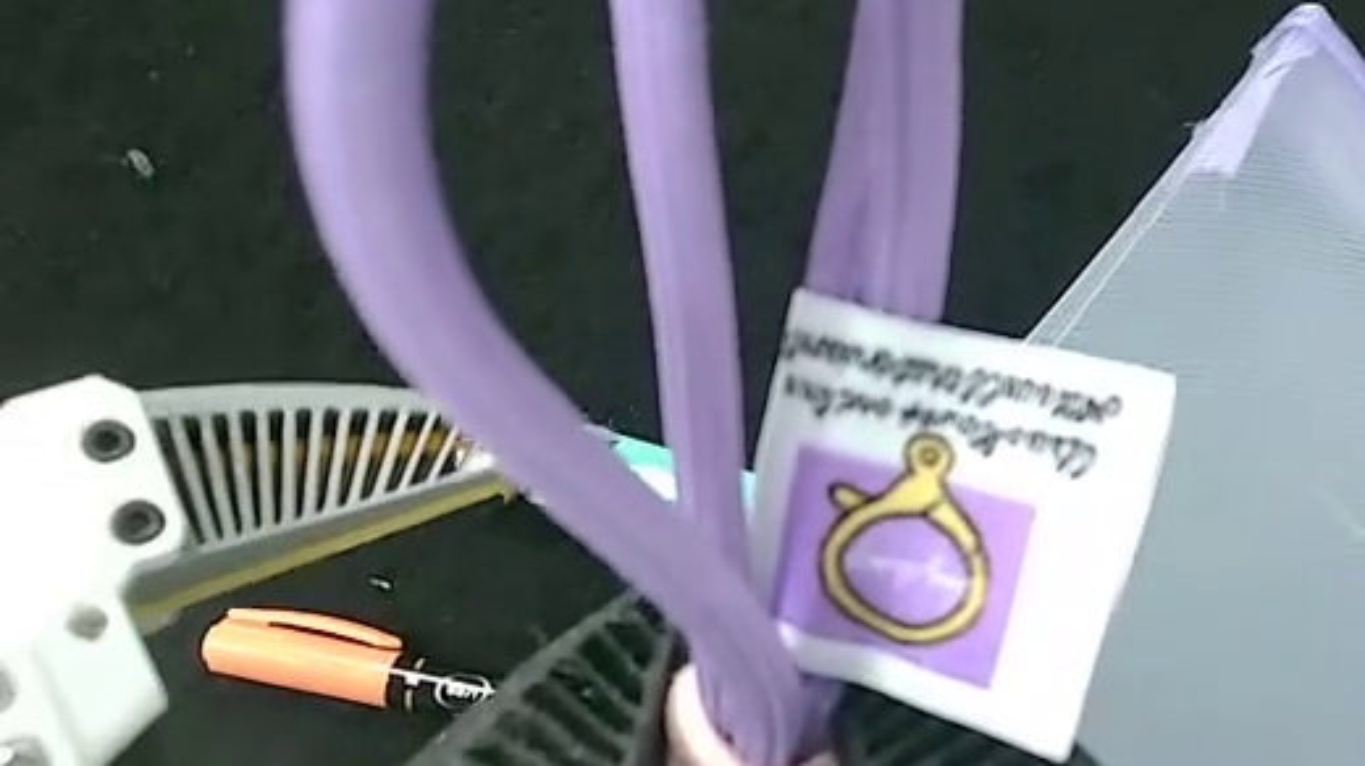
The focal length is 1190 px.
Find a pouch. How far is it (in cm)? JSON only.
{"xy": [1313, 523], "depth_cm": 27.4}
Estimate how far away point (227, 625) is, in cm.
26.2
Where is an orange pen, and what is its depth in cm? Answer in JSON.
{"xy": [303, 651], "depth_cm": 25.8}
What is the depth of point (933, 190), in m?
0.093
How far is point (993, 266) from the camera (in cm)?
29.1
